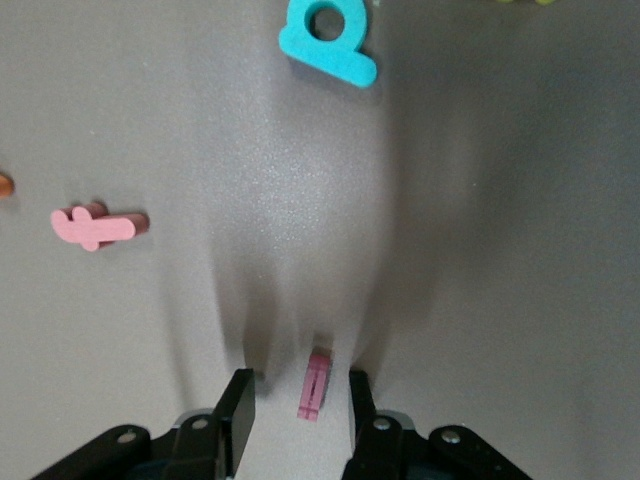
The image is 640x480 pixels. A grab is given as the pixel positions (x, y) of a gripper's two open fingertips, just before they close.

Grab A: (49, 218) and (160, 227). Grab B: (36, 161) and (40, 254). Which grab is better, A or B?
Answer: A

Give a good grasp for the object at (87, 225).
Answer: [[99, 270], [103, 178]]

